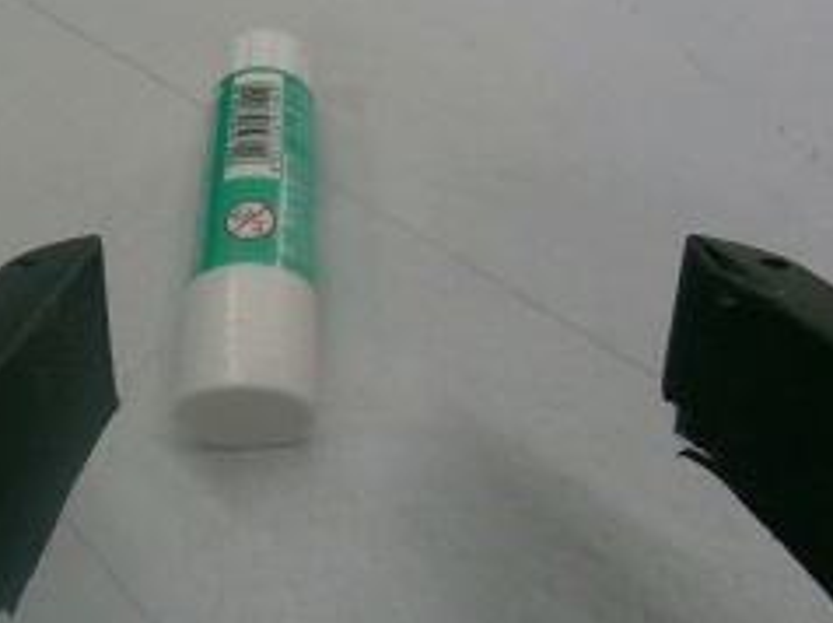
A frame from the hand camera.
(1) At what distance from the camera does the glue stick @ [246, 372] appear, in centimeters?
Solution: 12.9 centimeters
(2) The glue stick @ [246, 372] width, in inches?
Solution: 0.9 inches
